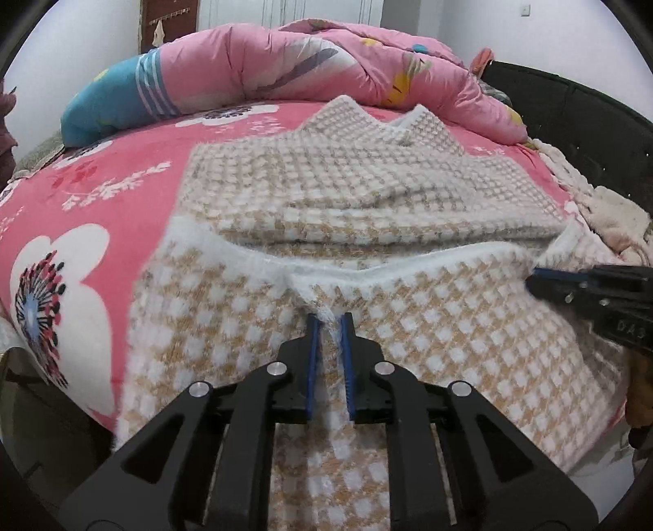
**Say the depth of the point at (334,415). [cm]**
9.3 centimetres

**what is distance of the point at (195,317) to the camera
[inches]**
4.0 inches

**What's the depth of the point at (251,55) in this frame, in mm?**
457 millimetres

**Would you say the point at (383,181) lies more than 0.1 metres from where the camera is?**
Yep

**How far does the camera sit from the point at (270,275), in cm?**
12.4 centimetres

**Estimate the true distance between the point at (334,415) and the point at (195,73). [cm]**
71.8 centimetres

